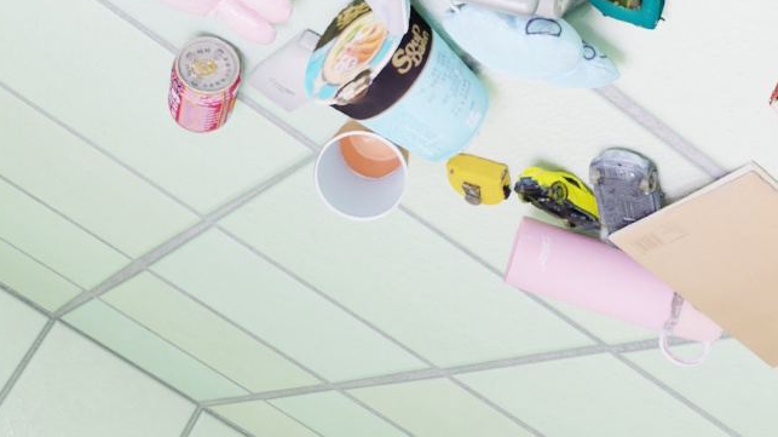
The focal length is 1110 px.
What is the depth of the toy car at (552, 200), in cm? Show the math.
Edges: (514, 182), (600, 228)
Actual size across the line of sight: about 8.6 cm
Apparent size = sqrt((600 - 514)^2 + (228 - 182)^2) = 98 px
Distance from the camera = focal length * actual size / apparent size = 1110 * 8.6 / 98 = 97.4 cm
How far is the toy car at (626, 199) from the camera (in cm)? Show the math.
Edges: (608, 148), (608, 241)
Actual size across the line of sight: about 7.8 cm
Apparent size = 241 - 148 = 93 px
Distance from the camera = focal length * actual size / apparent size = 1110 * 7.8 / 93 = 93.1 cm
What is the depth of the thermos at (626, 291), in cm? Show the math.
Edges: (512, 243), (717, 340)
Actual size across the line of sight: about 20.5 cm
Apparent size = sqrt((717 - 512)^2 + (340 - 243)^2) = 227 px
Distance from the camera = focal length * actual size / apparent size = 1110 * 20.5 / 227 = 100.2 cm
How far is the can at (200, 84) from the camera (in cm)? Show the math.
Edges: (203, 35), (203, 133)
Actual size across the line of sight: about 9.5 cm
Apparent size = 133 - 35 = 98 px
Distance from the camera = focal length * actual size / apparent size = 1110 * 9.5 / 98 = 107.6 cm
